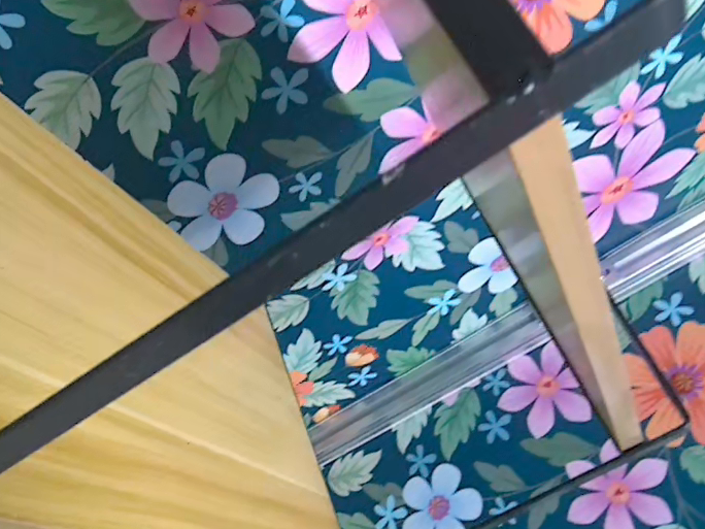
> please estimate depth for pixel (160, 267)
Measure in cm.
37 cm
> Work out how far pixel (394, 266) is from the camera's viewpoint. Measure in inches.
26 in
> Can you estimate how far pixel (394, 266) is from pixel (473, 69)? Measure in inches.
21 in
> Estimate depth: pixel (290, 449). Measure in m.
0.40 m
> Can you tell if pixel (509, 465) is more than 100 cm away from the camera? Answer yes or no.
No
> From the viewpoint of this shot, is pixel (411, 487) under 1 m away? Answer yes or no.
Yes
